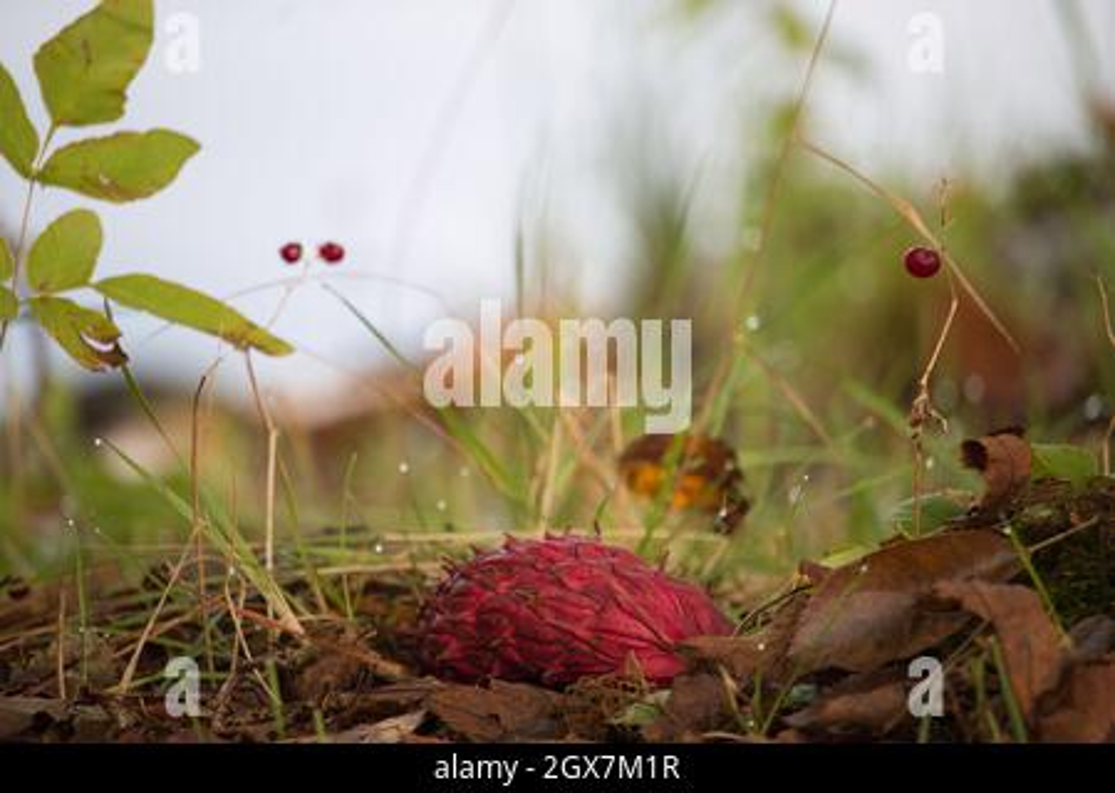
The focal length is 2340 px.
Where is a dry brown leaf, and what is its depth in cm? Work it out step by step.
Pixel: (893, 600)
Edges: (791, 657), (1007, 541)
Apparent size = sqrt((1007 - 791)**2 + (657 - 541)**2) = 245 px
Physical size ~ 4.6 cm
Depth = focal length * physical size / apparent size = 2340 * 4.6 / 245 = 43.9 cm
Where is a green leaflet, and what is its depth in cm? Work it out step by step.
Pixel: (192, 311)
Edges: (102, 281), (293, 350)
Apparent size = sqrt((293 - 102)**2 + (350 - 281)**2) = 203 px
Physical size ~ 4.2 cm
Depth = focal length * physical size / apparent size = 2340 * 4.2 / 203 = 48.4 cm
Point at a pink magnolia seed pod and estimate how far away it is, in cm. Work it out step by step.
Pixel: (561, 615)
Edges: (419, 618), (717, 610)
Apparent size = sqrt((717 - 419)**2 + (618 - 610)**2) = 298 px
Physical size ~ 6.0 cm
Depth = focal length * physical size / apparent size = 2340 * 6.0 / 298 = 47.1 cm
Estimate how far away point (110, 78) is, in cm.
48.9
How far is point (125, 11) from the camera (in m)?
0.483
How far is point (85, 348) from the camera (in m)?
0.491
